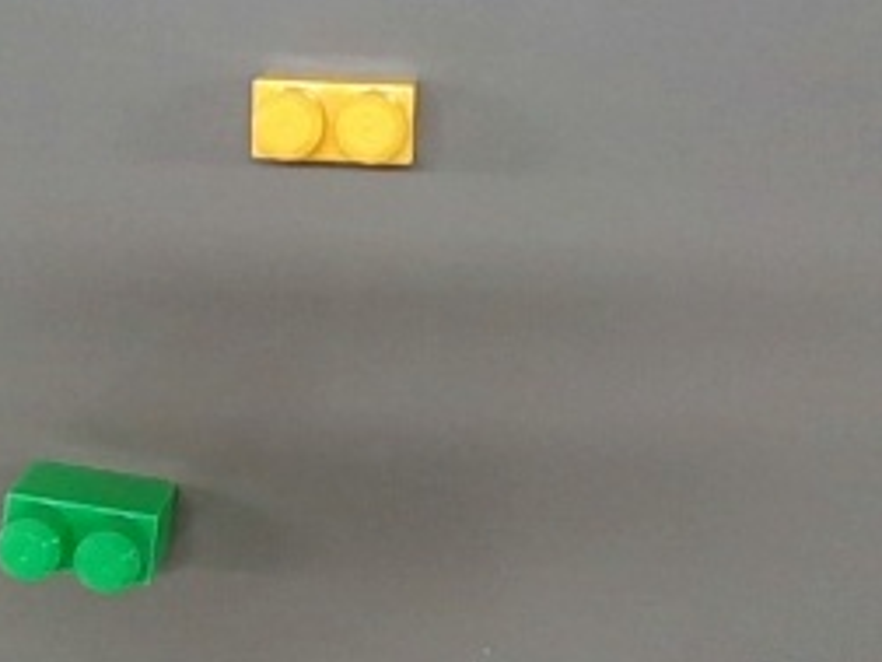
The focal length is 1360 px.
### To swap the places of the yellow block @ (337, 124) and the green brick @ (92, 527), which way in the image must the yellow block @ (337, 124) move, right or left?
Left

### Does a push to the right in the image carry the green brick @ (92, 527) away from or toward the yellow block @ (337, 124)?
Toward

